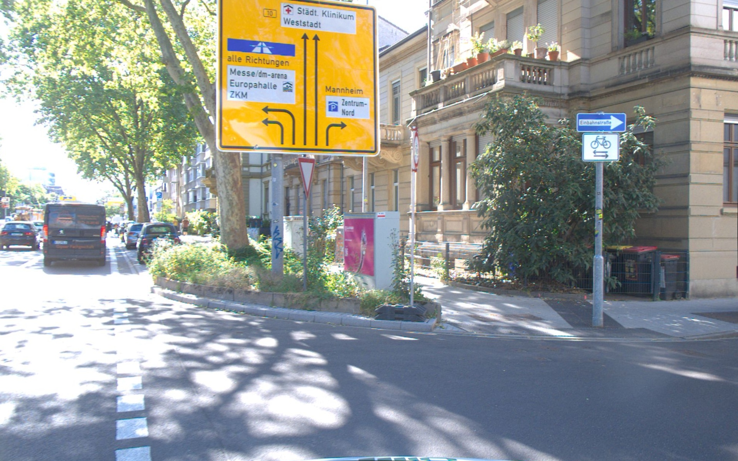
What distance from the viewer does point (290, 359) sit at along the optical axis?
7.13 metres

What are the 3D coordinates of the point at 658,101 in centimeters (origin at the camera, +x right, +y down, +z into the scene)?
(658, -276, 1441)

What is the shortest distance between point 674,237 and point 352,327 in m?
8.30

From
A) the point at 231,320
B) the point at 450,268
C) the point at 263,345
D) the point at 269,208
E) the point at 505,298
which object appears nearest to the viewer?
the point at 263,345

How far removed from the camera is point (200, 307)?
11.8 metres

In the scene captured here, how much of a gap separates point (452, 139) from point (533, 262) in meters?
6.63

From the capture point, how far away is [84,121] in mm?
48485

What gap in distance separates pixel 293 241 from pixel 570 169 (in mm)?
8127

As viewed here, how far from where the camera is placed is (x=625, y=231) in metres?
13.1

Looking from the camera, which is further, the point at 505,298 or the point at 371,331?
the point at 505,298

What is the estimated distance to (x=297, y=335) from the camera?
8905 millimetres

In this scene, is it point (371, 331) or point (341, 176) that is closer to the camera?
point (371, 331)

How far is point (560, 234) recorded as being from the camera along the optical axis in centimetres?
1343

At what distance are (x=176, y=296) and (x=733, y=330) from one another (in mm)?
10354

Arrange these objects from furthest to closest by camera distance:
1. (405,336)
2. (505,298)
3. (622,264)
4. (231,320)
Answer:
(622,264)
(505,298)
(231,320)
(405,336)

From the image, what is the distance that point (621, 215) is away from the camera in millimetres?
12874

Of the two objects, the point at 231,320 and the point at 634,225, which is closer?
the point at 231,320

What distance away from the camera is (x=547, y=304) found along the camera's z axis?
12212 mm

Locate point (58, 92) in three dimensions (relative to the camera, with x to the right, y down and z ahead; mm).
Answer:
(-21847, -8821, 42863)

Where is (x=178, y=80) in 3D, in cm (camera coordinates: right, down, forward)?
(-556, -396, 1759)

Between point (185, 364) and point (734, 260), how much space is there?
1237 cm

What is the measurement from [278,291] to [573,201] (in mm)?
6010

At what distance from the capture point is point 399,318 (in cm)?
1013
